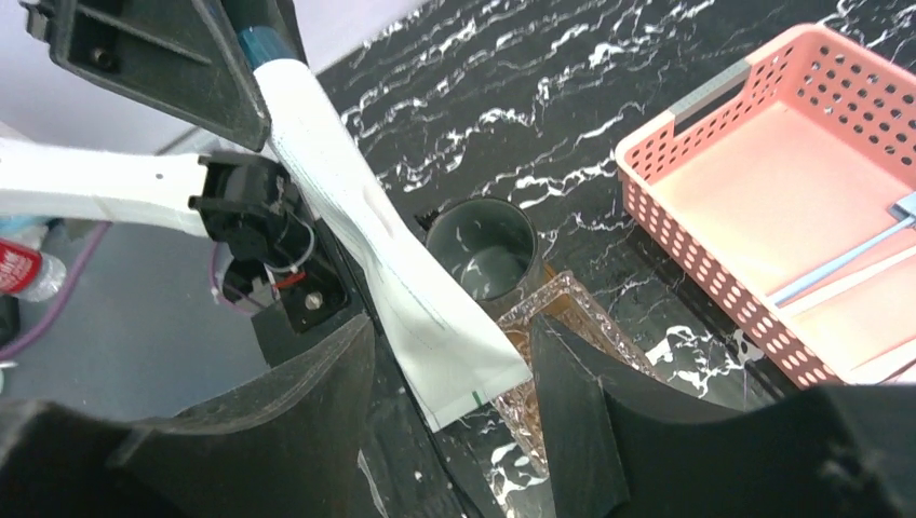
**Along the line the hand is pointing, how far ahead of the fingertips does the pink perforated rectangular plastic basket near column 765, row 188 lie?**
242 millimeters in the pointing direction.

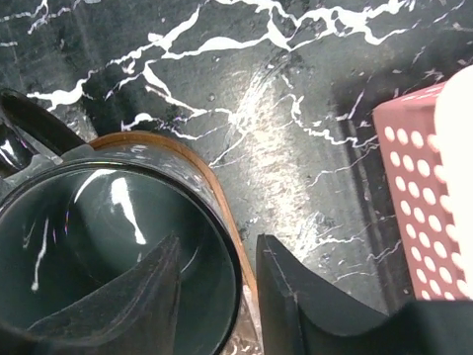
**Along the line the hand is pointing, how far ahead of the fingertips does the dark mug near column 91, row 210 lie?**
33 millimeters in the pointing direction.

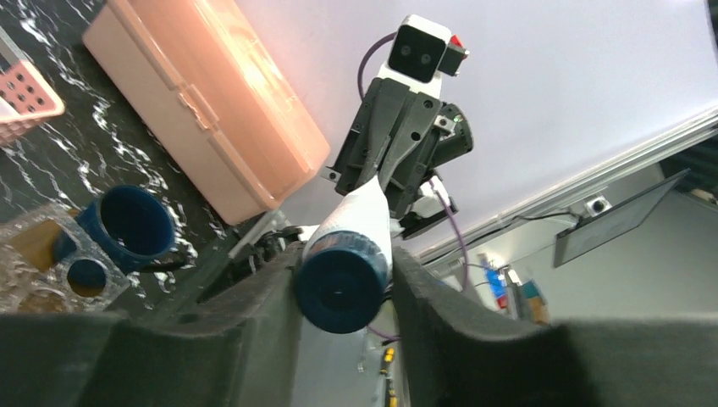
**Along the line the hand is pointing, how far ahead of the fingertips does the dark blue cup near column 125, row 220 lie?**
180 millimeters in the pointing direction.

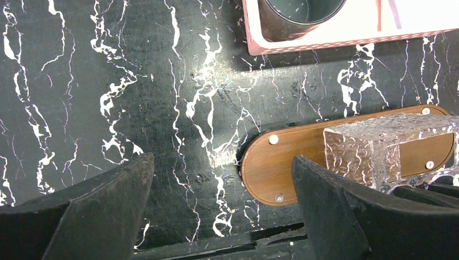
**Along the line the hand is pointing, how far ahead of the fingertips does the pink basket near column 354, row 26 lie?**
231 millimeters in the pointing direction.

